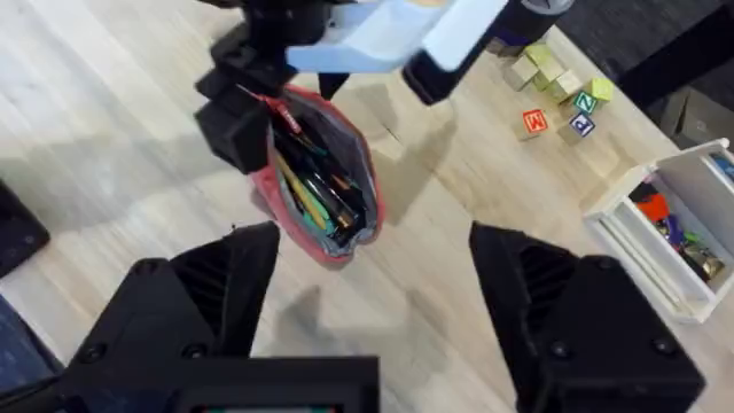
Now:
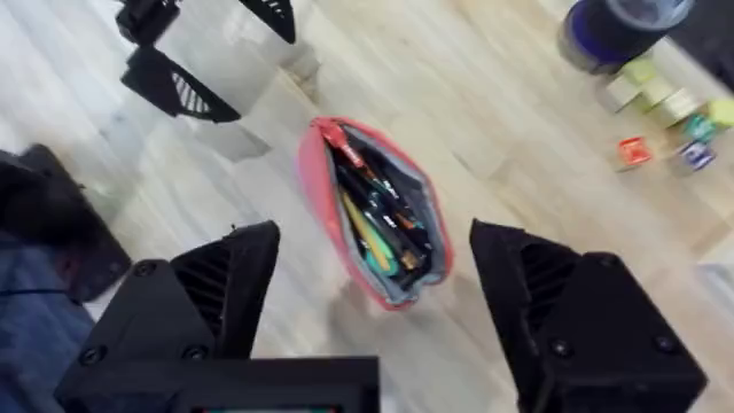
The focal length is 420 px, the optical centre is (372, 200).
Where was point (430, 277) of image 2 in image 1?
[364, 233]
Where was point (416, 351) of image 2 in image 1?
[353, 305]
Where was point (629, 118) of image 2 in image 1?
[529, 94]
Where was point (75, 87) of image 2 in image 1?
out of view
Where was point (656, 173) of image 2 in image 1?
[552, 141]
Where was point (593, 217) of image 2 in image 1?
[502, 179]
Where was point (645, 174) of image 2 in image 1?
[542, 142]
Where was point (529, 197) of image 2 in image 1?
[449, 163]
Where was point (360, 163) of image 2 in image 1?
[298, 129]
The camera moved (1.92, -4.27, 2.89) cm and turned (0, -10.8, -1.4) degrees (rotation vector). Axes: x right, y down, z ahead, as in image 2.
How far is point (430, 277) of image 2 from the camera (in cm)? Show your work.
In image 1: (364, 233)
Lens distortion: small
Corrected for the turn = (364, 233) rotated by (0, 10.8, 1.4) degrees = (443, 234)
Disparity in y = 234 - 277 = -43 px
Pixels from centre = 234 - 200 = 34 px
Depth = (focal length * move down - pixels from centre * move ahead) / disparity = (420 * (-4.27) - 34 * 2.89) / (-43) = (-1793.4 - 98.26) / (-43) = -1891.66 / (-43) = 44.0 cm
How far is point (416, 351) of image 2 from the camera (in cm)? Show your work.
In image 1: (353, 305)
Lens distortion: small
Corrected for the turn = (353, 305) rotated by (0, 10.8, 1.4) degrees = (430, 306)
Disparity in y = 306 - 351 = -45 px
Pixels from centre = 306 - 200 = 106 px
Depth = (focal length * move down - pixels from centre * move ahead) / disparity = (420 * (-4.27) - 106 * 2.89) / (-45) = (-1793.4 - 306.34) / (-45) = -2099.74 / (-45) = 46.7 cm
